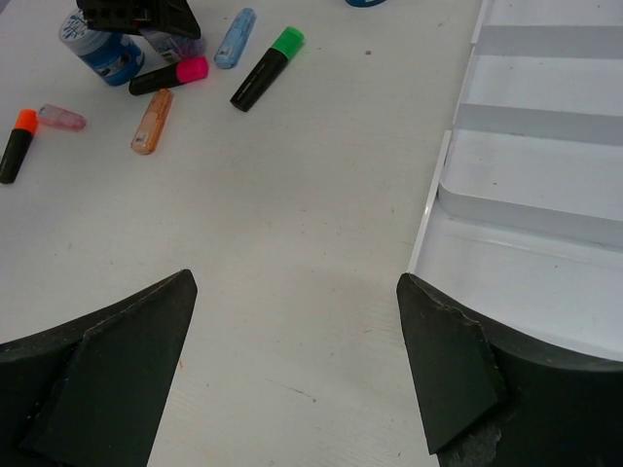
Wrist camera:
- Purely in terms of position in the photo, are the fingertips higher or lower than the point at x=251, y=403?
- higher
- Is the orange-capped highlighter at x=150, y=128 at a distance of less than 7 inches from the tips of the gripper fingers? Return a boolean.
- false
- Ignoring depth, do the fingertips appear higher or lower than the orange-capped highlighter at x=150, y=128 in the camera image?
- lower
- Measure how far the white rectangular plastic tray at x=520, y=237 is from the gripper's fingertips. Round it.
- 8 inches
